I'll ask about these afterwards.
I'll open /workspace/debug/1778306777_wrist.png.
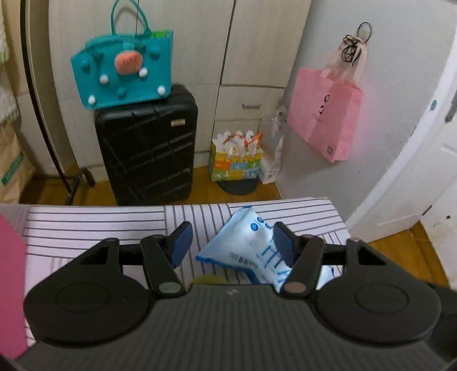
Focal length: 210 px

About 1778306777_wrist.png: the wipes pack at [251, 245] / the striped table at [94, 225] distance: 163 millimeters
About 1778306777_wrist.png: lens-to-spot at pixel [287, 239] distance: 114 millimeters
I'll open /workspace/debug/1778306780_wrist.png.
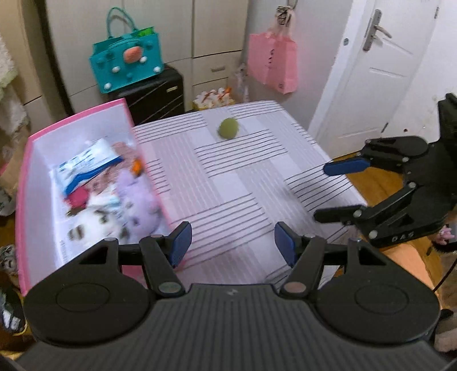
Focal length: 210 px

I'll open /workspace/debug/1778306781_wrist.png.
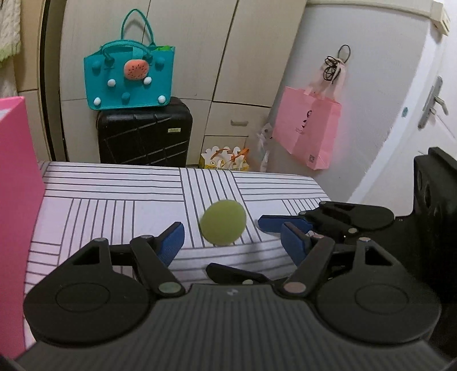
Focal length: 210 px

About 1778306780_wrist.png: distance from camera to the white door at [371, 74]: 835 millimeters
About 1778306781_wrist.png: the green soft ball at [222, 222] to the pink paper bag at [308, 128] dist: 701 millimeters
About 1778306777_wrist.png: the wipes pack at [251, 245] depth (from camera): 176 millimeters
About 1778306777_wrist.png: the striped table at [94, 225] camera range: 188 millimeters
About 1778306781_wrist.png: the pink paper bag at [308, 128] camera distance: 773 millimeters
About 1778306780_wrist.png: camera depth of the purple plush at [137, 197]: 246 millimeters
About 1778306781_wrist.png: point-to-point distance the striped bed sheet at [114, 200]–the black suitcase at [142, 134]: 546 millimeters
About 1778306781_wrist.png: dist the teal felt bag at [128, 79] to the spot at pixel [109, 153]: 270 millimeters
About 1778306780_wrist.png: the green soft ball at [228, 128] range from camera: 433 millimeters
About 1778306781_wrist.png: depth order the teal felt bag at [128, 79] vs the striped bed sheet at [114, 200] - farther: the teal felt bag
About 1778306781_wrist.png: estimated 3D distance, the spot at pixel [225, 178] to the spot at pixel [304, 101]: 667 millimeters
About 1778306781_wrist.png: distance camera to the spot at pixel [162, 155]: 780 millimeters
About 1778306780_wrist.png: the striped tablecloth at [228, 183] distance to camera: 383 millimeters
